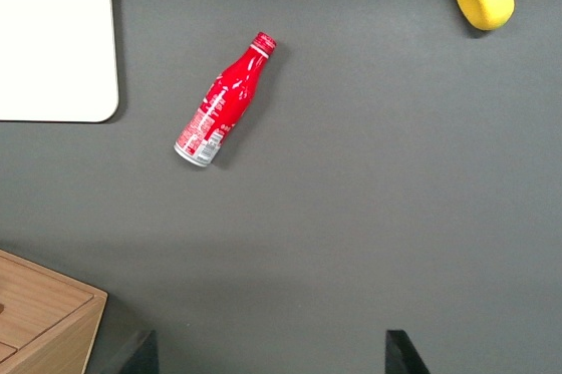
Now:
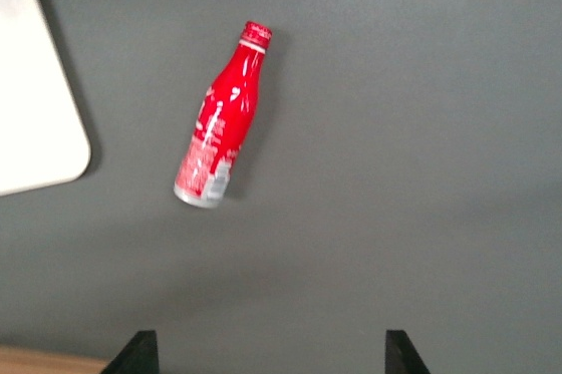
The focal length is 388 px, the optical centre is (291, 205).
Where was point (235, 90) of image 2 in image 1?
[238, 80]
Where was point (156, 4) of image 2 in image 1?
[196, 5]
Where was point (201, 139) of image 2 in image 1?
[204, 111]
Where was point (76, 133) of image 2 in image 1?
[111, 87]
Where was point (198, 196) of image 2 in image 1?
[191, 154]
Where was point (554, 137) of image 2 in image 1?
[483, 176]
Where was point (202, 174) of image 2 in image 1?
[198, 138]
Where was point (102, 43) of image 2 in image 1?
[149, 24]
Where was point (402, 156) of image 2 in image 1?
[360, 163]
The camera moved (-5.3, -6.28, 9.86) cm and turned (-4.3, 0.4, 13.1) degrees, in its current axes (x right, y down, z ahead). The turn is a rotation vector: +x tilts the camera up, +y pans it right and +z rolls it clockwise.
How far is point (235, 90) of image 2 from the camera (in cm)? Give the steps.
Match in image 1: (238, 80)
Lens distortion: small
Corrected for the turn = (238, 80) rotated by (4.3, -0.4, -13.1) degrees = (203, 63)
Shift in x = 203 - 235 = -32 px
Pixels from centre = 203 - 291 = -88 px
Depth = (focal length · move right - pixels from centre · move ahead) / shift = (388 · (-5.3) - (-88) · 9.86) / (-32) = (-2056.4 - (-867.68)) / (-32) = -1188.72 / (-32) = 37.1 cm
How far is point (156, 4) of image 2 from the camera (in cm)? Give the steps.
Match in image 1: (196, 5)
Lens distortion: small
Corrected for the turn = (196, 5) rotated by (4.3, -0.4, -13.1) degrees = (141, -5)
Shift in x = 141 - 156 = -15 px
Pixels from centre = 141 - 291 = -150 px
Depth = (focal length · move right - pixels from centre · move ahead) / shift = (388 · (-5.3) - (-150) · 9.86) / (-15) = (-2056.4 - (-1479)) / (-15) = -577.4 / (-15) = 38.5 cm
